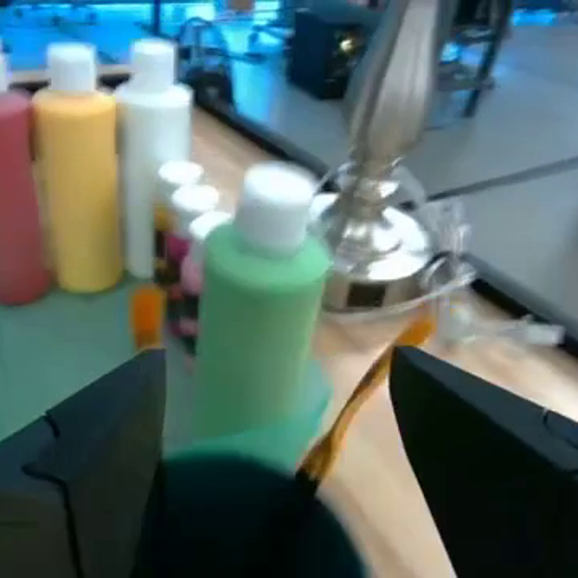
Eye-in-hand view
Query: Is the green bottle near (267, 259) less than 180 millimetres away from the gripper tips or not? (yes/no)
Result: Yes
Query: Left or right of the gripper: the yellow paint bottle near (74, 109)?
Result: Confirmed: left.
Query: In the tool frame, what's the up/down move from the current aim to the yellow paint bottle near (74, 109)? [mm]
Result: Offset is 44 millimetres up.
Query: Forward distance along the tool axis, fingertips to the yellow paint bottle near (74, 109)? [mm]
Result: Around 219 millimetres to go.
